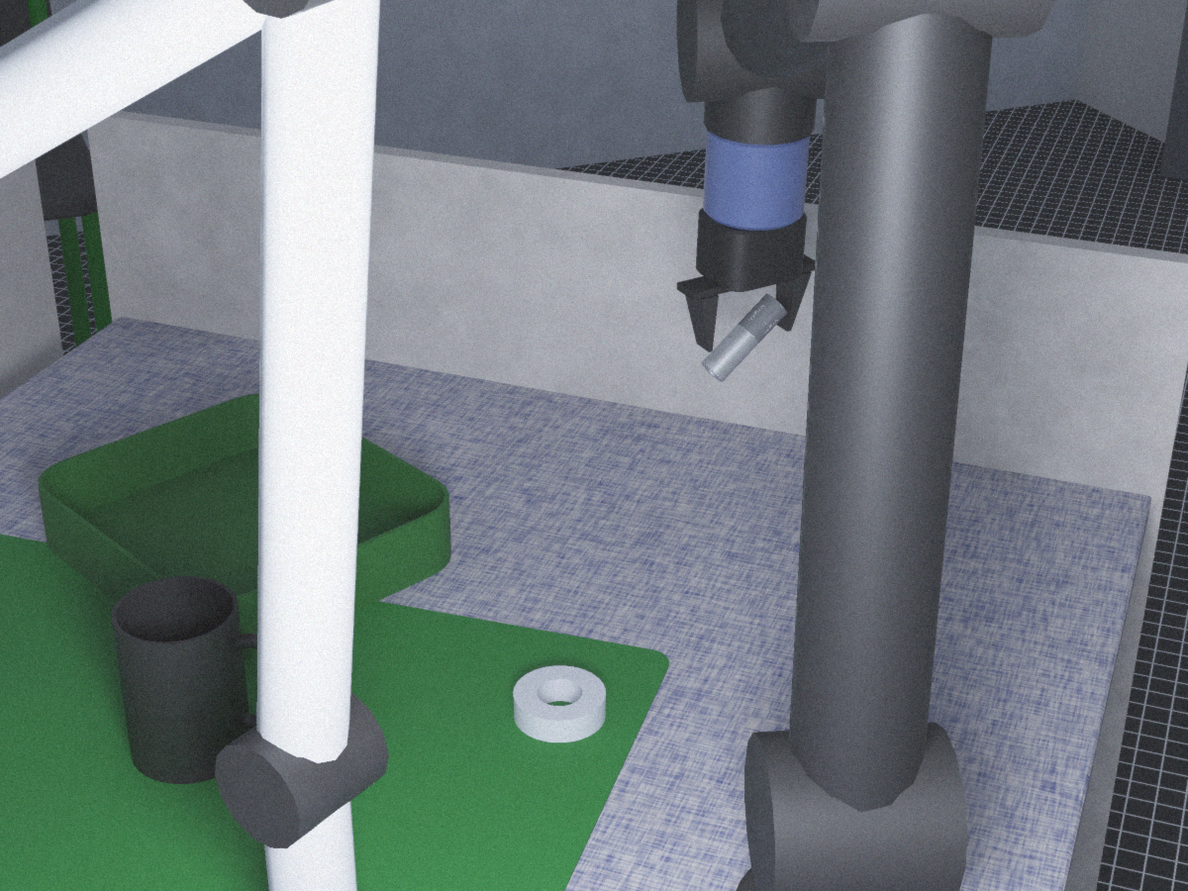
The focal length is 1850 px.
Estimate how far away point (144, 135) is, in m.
1.799
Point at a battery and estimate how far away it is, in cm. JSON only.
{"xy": [743, 338], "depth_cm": 134.2}
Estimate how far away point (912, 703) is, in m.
0.991
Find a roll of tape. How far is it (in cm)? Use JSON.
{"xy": [559, 718], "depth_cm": 127.6}
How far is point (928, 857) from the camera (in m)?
1.016
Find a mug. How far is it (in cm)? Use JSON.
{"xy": [181, 677], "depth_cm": 120.2}
